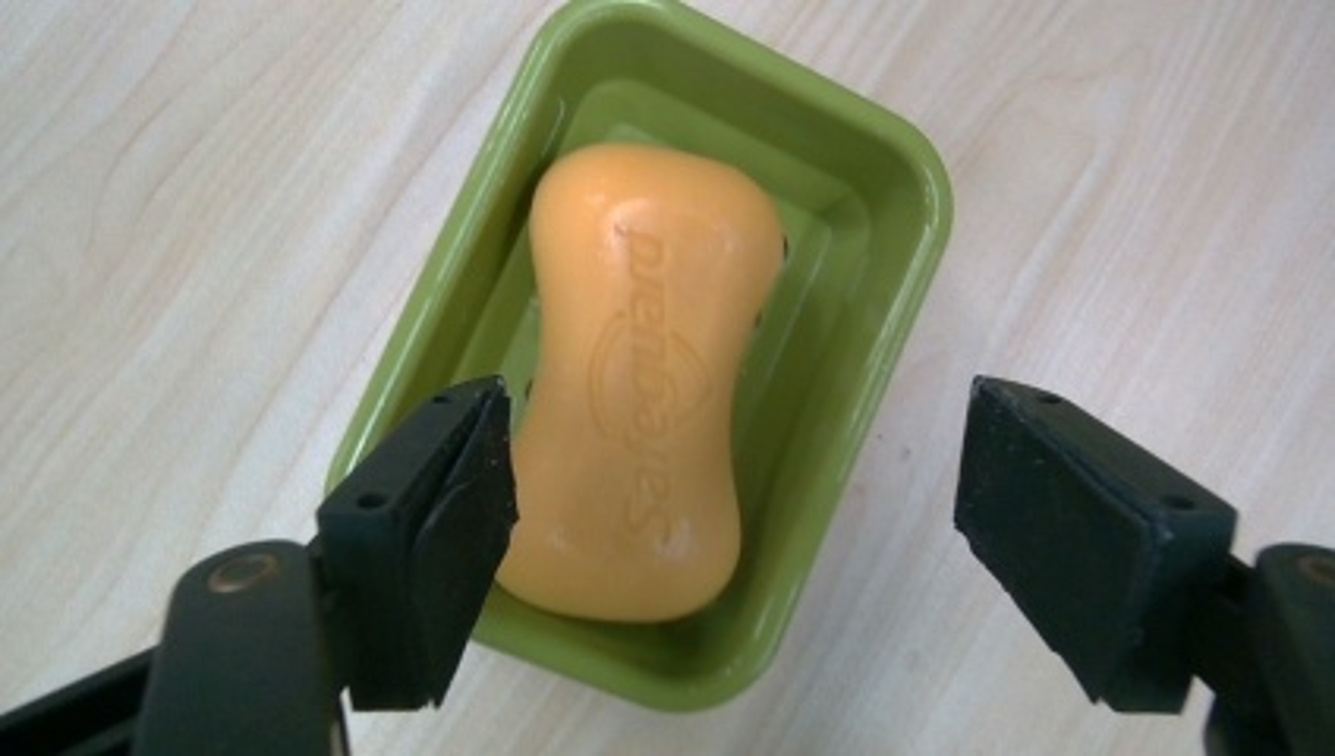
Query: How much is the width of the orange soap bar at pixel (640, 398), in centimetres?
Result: 3.8cm
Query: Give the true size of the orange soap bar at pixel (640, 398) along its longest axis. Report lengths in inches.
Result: 3.6in
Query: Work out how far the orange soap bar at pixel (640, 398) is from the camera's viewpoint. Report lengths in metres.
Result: 0.124m
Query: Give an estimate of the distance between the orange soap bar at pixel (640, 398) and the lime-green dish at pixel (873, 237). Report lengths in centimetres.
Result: 7.0cm
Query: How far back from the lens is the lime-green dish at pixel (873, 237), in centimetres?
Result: 15.5cm
